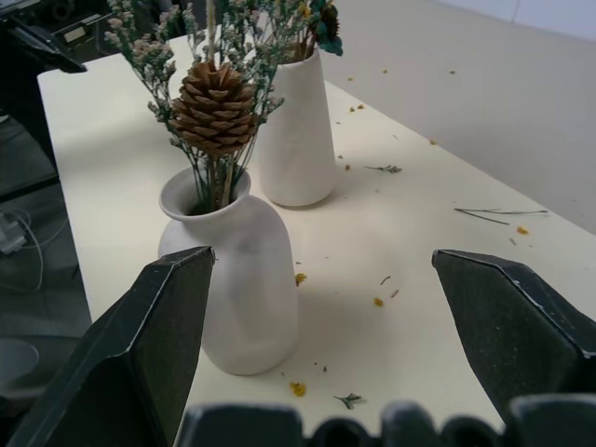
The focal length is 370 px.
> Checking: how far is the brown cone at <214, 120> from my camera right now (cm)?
Close to 15.8cm.
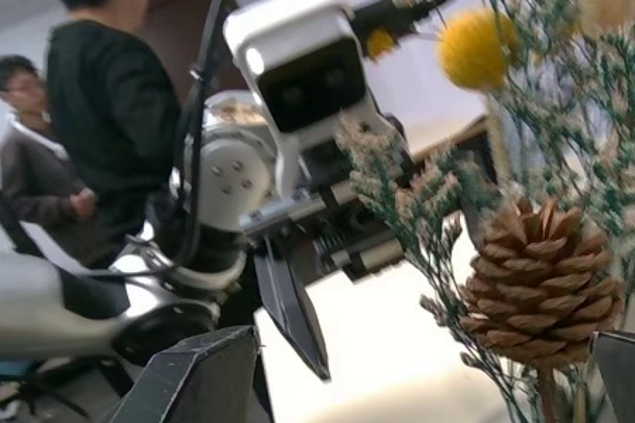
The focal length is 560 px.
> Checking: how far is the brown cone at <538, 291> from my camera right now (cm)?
Close to 14.0cm.
